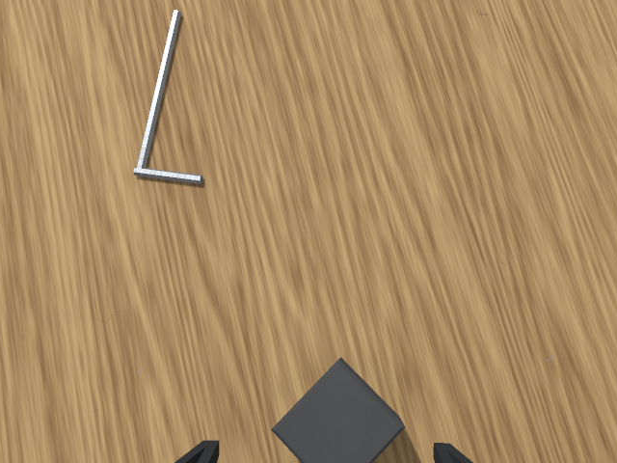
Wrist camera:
Q1. What's the z-distance of the spot at pixel x=189, y=171 from the camera? Roughly is fine.
A1. 20 cm.

Q2. The hex key @ x=154, y=114 from the spot at pixel x=170, y=195, distance? Roughly is fine.
A2. 3 cm.

Q3. Is the spot at pixel x=542, y=394 nearer the camera than the hex key @ x=154, y=114, or is it the reverse?
A3. The spot at pixel x=542, y=394.

Q4. How far off is the block @ x=338, y=421 from the spot at pixel x=538, y=177? Roughly is fine.
A4. 11 cm.

Q5. How far is the block @ x=338, y=421 from where the picture was taken? Roughly is fine.
A5. 15 cm.

Q6. Checking: how far is the spot at pixel x=277, y=325 from my camera right now? Roughly is fine.
A6. 18 cm.

Q7. 45 cm — is the spot at pixel x=369, y=205 closer than that to the camera?
A7. Yes.

Q8. From this vantage point, how far off is the spot at pixel x=170, y=195? Roughly is fine.
A8. 19 cm.

